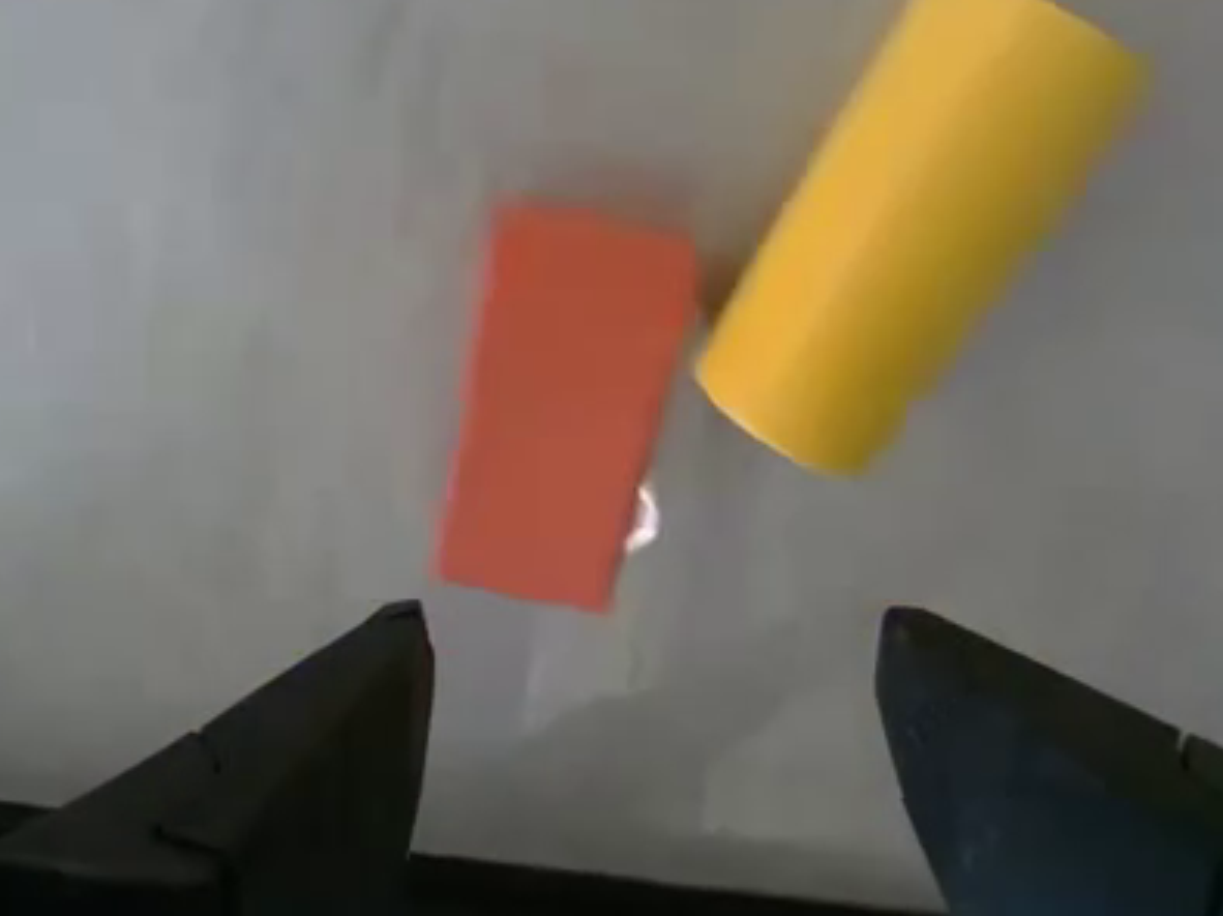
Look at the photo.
Question: Suppose the yellow cylinder at pixel (997, 94) was accidentally set down in the red block at pixel (591, 277)'s spot. To return it, should it go right or left in this view?
Answer: right

Question: To switch this shot from landscape to portrait, suppose you rotate it a quarter turn to the right, clockwise. Would the yellow cylinder at pixel (997, 94) then sit above or below the red block at pixel (591, 277)?
Answer: below

